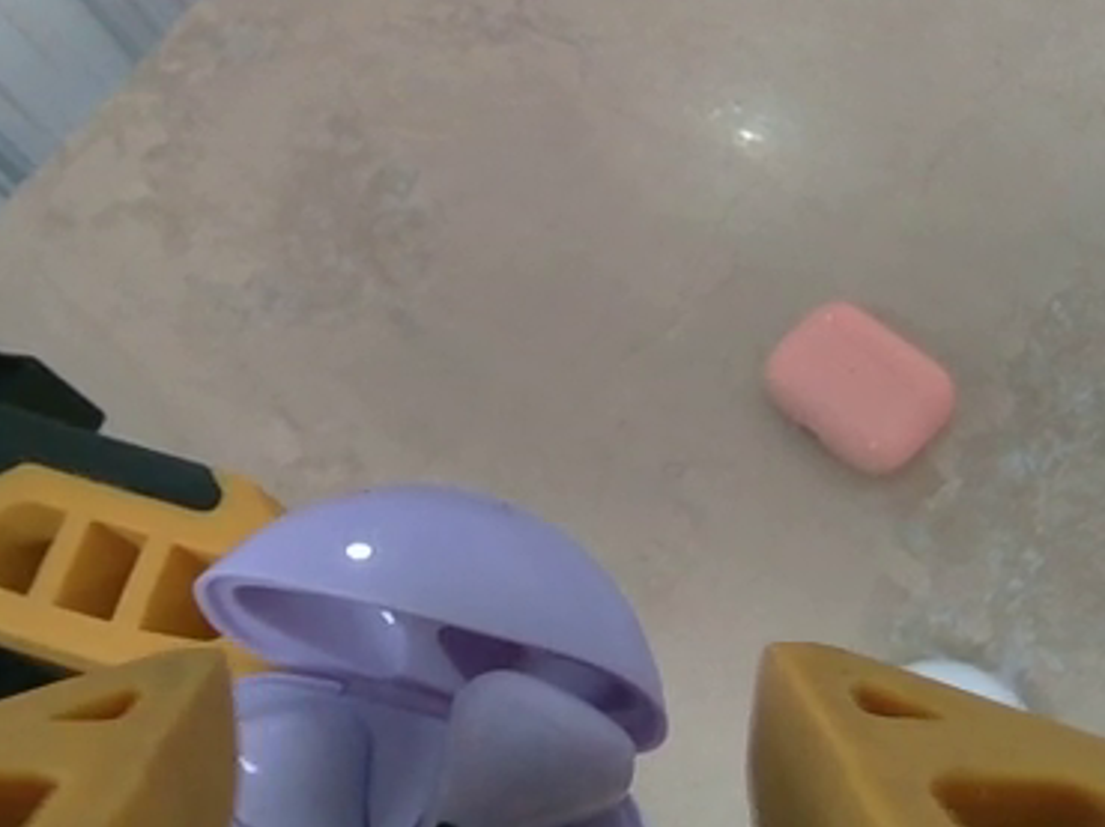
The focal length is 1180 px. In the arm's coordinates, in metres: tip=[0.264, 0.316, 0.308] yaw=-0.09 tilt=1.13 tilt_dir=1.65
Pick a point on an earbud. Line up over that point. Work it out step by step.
Earbud: at (306, 747)
Where the gripper would land: (554, 746)
Error right in the image ≈ -0.022 m
Error up in the image ≈ 0.000 m
Image right, in the arm's axes = (cos(yaw), sin(yaw)) = (cos(-0.09), sin(-0.09)) = (0.996, -0.090)
Image up, in the arm's axes = (-sin(yaw), cos(yaw)) = (0.090, 0.996)
Move = error right × image right + error up × image up = -0.022 × (0.996, -0.090) + 0.000 × (0.090, 0.996) = (-0.022, 0.002) m
New position = tip + move = (0.264, 0.316) + (-0.022, 0.002) = (0.242, 0.318) m
Distance to move = √((-0.022)² + 0.002²) = 0.022 m
Lined up already (within 0.02 m)? 0.022 ≥ 0.02, so no
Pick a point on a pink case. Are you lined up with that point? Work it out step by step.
Pink case: at (849, 380)
Where the gripper would land: (554, 746)
Error right in the image ≈ 0.026 m
Error up in the image ≈ 0.176 m
Image right, in the arm's axes = (cos(yaw), sin(yaw)) = (cos(-0.09), sin(-0.09)) = (0.996, -0.090)
Image up, in the arm's axes = (-sin(yaw), cos(yaw)) = (0.090, 0.996)
Move = error right × image right + error up × image up = 0.026 × (0.996, -0.090) + 0.176 × (0.090, 0.996) = (0.042, 0.173) m
New position = tip + move = (0.264, 0.316) + (0.042, 0.173) = (0.306, 0.489) m
Distance to move = √(0.042² + 0.173²) = 0.178 m
Lined up (within 0.02 m)? 0.178 ≥ 0.02, so no
